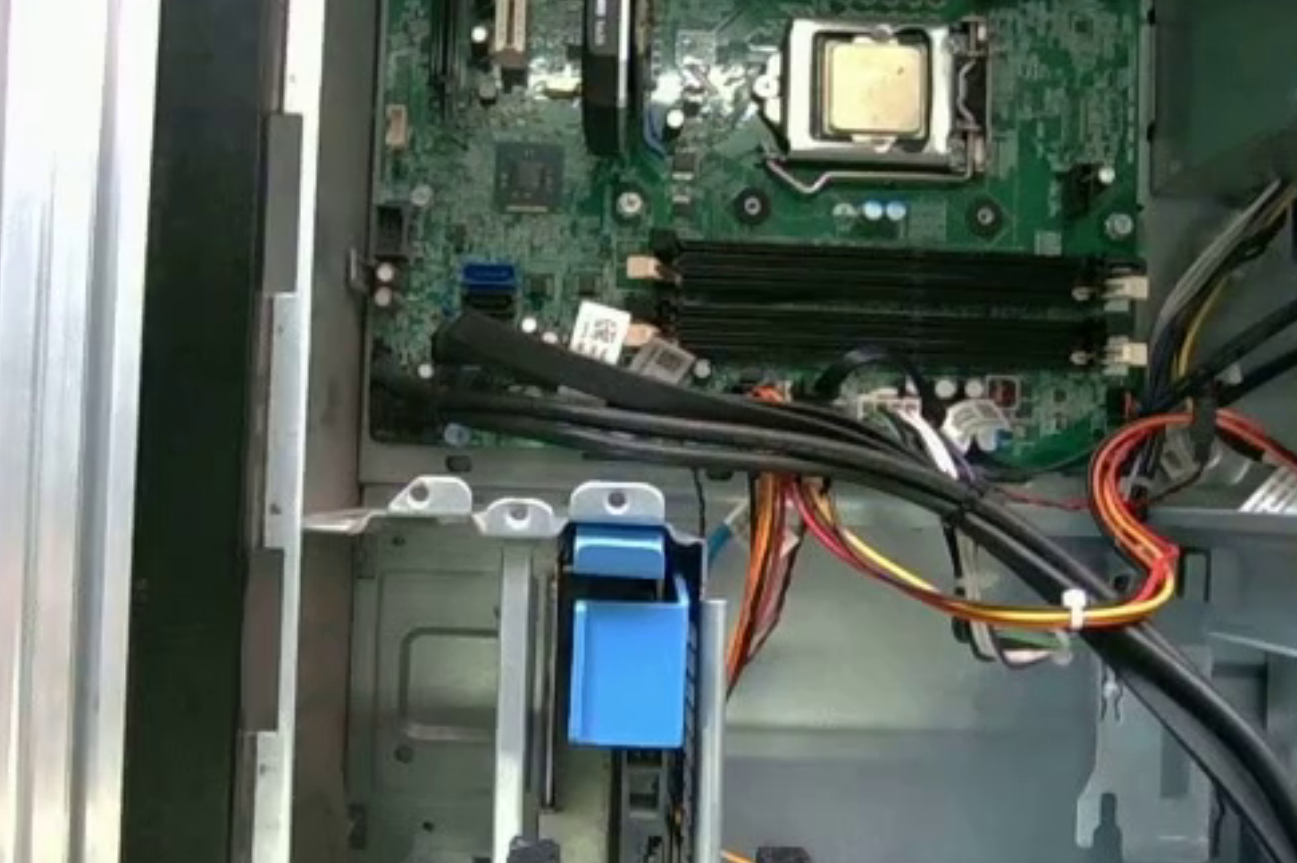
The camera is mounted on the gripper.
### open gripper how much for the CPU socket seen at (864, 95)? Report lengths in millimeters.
47 mm

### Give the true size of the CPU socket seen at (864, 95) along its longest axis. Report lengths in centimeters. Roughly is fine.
7 cm

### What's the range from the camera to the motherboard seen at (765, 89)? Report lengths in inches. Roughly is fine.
13 in

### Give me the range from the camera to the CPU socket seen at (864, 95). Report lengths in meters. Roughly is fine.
0.33 m

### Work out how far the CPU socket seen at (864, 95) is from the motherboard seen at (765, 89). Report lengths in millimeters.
31 mm

